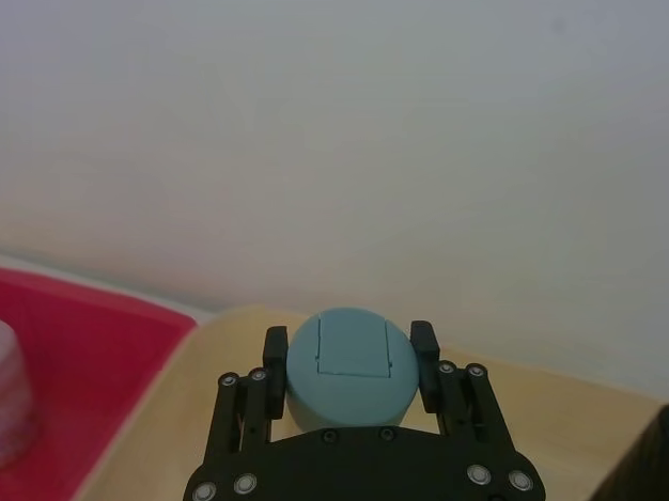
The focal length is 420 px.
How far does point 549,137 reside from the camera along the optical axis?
269mm

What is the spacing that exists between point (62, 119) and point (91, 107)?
30 millimetres

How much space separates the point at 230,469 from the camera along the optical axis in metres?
0.105

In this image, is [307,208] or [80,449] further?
[307,208]

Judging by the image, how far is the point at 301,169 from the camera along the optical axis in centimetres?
31.0

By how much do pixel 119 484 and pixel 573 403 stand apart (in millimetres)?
286

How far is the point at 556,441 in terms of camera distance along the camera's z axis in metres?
0.307

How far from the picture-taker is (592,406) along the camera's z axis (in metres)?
0.288

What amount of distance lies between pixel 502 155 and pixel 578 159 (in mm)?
48

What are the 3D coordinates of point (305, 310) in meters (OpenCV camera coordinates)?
(-0.026, 0.054, 0.377)

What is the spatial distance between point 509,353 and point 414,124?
218mm

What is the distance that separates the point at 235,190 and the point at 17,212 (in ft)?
0.717

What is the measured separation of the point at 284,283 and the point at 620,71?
279mm

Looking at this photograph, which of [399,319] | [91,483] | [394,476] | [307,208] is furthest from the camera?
[399,319]

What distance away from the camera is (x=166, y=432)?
0.820 ft

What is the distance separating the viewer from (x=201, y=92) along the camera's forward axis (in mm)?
294

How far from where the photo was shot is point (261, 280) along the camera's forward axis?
37.0cm

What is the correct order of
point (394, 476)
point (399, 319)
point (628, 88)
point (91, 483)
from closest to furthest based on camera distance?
point (394, 476)
point (91, 483)
point (628, 88)
point (399, 319)

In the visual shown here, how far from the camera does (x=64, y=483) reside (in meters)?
0.240

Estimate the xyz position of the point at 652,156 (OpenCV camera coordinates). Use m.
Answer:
(0.201, -0.059, 0.262)

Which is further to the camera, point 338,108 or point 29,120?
point 29,120

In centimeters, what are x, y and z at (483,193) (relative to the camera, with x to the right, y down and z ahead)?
(10.6, -4.0, 29.7)

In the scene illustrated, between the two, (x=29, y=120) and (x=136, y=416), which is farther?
(x=29, y=120)
